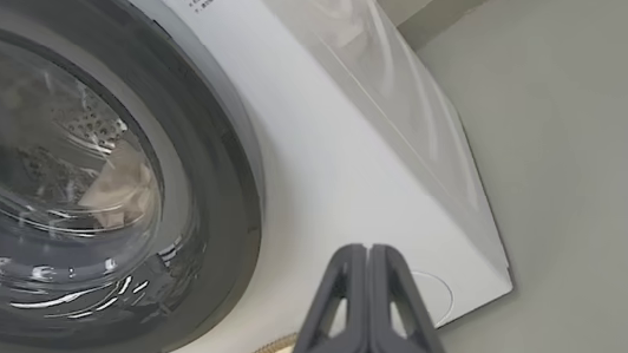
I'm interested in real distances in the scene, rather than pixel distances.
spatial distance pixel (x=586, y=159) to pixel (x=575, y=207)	2.8in
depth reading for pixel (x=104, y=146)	24.7in
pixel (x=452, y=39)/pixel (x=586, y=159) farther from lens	pixel (x=452, y=39)
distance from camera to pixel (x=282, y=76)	17.9in
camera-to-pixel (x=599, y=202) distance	24.3in
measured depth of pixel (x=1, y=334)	24.0in
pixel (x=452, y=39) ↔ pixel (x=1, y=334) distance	36.3in
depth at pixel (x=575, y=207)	25.0in
